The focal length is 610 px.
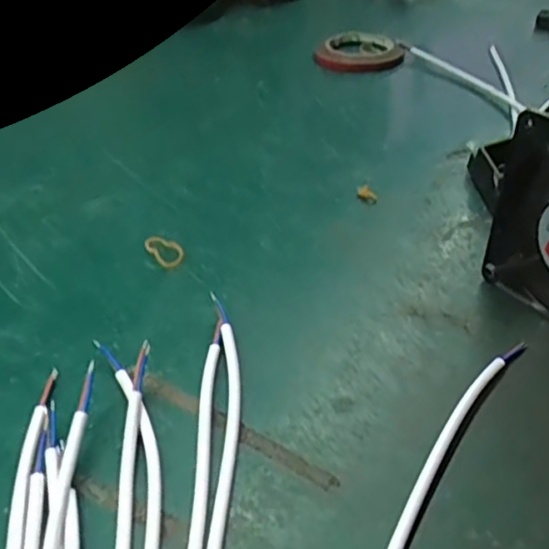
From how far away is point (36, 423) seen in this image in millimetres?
314

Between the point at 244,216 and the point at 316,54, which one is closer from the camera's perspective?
the point at 244,216

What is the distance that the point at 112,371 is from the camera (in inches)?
13.55

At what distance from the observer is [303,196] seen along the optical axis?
1.623 ft

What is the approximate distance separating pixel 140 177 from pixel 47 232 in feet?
0.33

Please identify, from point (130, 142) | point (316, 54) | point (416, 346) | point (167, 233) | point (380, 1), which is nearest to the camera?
point (416, 346)

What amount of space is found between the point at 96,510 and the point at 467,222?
322 millimetres

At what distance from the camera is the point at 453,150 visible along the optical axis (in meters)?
0.55

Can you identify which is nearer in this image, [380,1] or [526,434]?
[526,434]

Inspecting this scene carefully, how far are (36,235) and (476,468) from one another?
34.5cm

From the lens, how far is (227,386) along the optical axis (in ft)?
1.09

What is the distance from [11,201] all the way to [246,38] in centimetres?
47.3

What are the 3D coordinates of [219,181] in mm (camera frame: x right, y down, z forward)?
(-46, -79, 520)

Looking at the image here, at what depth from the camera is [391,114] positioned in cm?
61.5

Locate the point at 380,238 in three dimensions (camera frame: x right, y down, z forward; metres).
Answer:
(0.079, -0.027, 0.455)

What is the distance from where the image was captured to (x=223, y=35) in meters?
0.86

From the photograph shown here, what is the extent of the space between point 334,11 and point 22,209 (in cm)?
69.5

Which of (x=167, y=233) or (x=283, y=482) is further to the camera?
(x=167, y=233)

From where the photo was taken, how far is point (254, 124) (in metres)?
0.61

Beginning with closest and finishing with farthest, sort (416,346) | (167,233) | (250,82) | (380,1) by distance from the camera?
(416,346)
(167,233)
(250,82)
(380,1)

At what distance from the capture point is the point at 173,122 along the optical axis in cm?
62.5

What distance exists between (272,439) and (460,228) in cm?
23.1

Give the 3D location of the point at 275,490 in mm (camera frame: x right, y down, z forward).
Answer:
(0, 101, 289)
